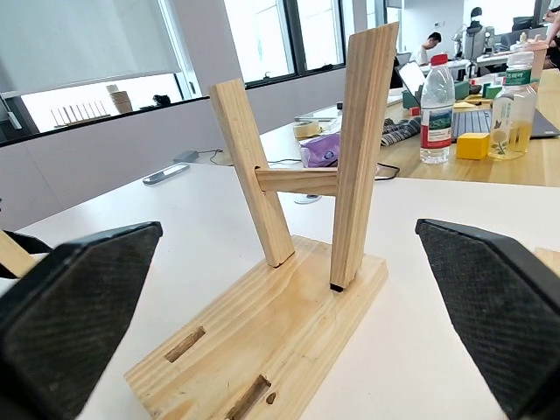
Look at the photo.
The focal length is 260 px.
Does the gap between the lens and pixel (308, 151) exceed 20 inches? Yes
Is pixel (292, 374) nearer the camera than pixel (448, 311) is? No
Need depth of pixel (357, 262) from the camera. 10.3 inches
how far away is pixel (383, 32) from pixel (292, 374) 9.5 inches
What's the range from the camera to pixel (383, 32)? 6.2 inches
How much distance separates the camera from pixel (347, 122)? 7.3 inches
How far is pixel (357, 262) away from pixel (448, 311)? 7.1 inches
Is distance camera to pixel (95, 254) smaller than 1.2 inches? No
